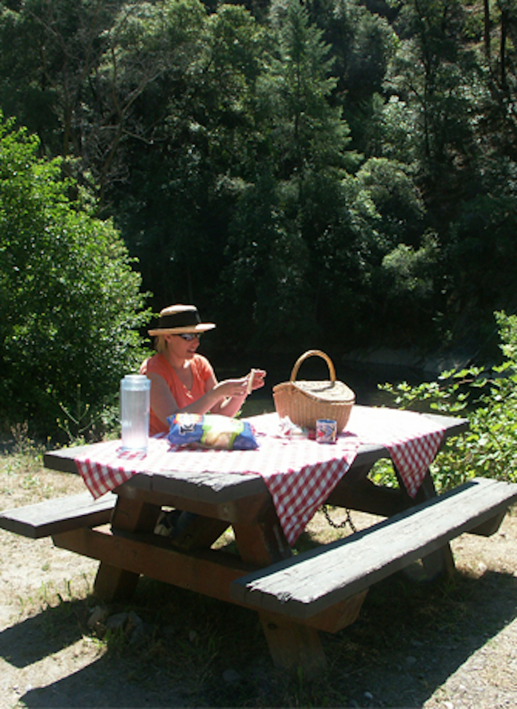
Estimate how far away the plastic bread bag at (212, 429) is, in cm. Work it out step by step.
Opposite edges: (169, 428), (254, 435)
Actual span ≈ 33.0 cm
Span in pixels = √((254 - 169)² + (435 - 428)²) = 85 px
Focal length ≈ 690 px
Depth = focal length · actual span / span in pixels = 690 · 33.0 / 85 = 267.9 cm
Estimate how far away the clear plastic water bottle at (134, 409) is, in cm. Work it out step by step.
Opposite edges: (134, 374), (134, 452)
Actual span ≈ 29.0 cm
Span in pixels = 452 - 374 = 78 px
Depth = focal length · actual span / span in pixels = 690 · 29.0 / 78 = 256.5 cm
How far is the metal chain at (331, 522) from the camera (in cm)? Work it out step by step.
Opposite edges: (322, 506), (356, 531)
Actual span ≈ 23.7 cm
Span in pixels = √((356 - 322)² + (531 - 506)²) = 42 px
Depth = focal length · actual span / span in pixels = 690 · 23.7 / 42 = 389.4 cm
